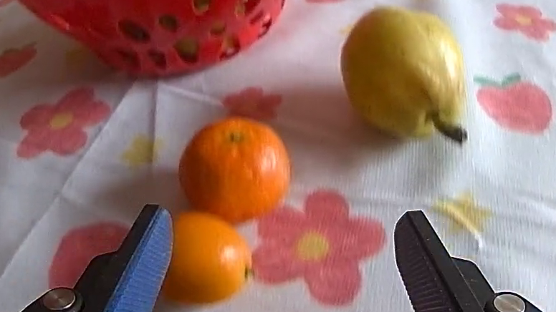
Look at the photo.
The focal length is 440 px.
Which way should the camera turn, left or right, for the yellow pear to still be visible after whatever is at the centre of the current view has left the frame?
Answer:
Right.
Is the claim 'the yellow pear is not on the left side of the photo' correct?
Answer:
Yes.
